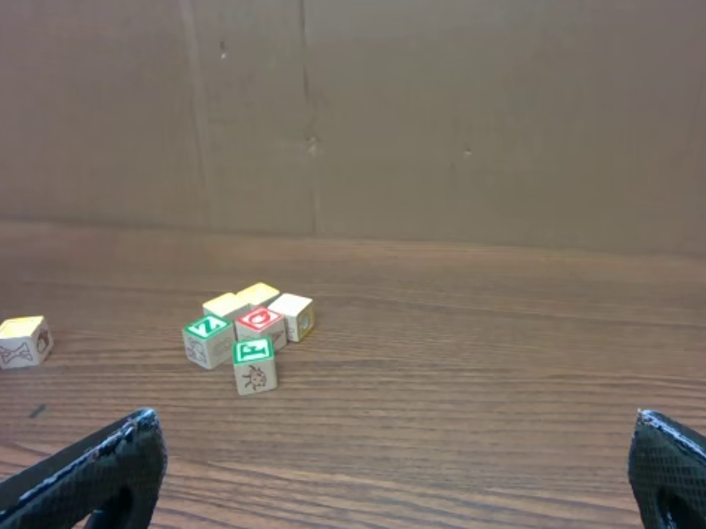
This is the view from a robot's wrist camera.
how far in front of the tool tip is the block @ (20, 341), along the approach
A: 176 mm
B: 252 mm
C: 363 mm
D: 521 mm

B

Checking alignment with the block @ (20, 341): does the arm go left or right?
A: left
B: right

A

